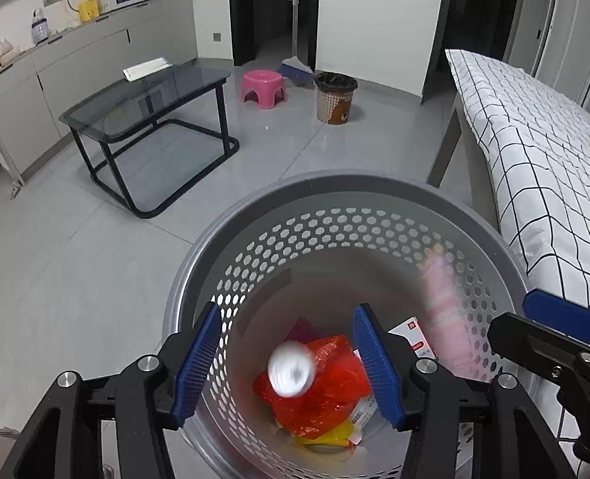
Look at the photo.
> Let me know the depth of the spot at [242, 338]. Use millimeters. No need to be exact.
278 millimeters
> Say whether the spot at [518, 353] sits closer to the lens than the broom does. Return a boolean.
true
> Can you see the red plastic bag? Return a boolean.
true
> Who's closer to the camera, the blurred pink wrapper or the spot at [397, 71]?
the blurred pink wrapper
